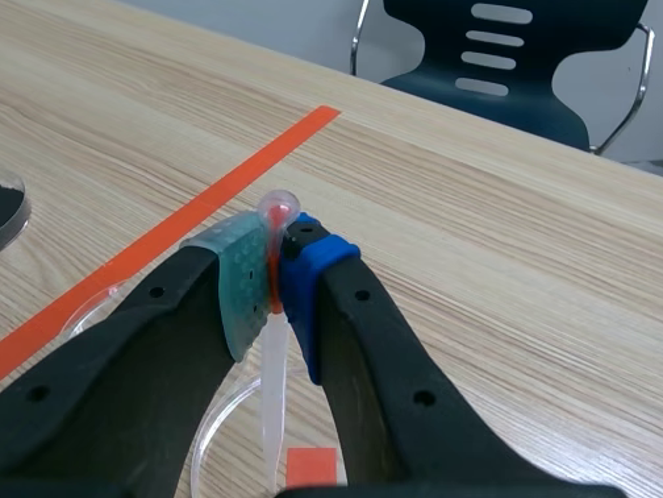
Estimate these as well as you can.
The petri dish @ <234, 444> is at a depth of two hundred twenty-three millimetres.
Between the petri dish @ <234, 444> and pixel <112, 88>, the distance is three hundred forty millimetres.
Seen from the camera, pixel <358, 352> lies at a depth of seventy-seven millimetres.
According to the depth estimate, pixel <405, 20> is nine hundred eighty-seven millimetres from the camera.
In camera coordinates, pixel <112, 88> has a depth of four hundred thirty-four millimetres.
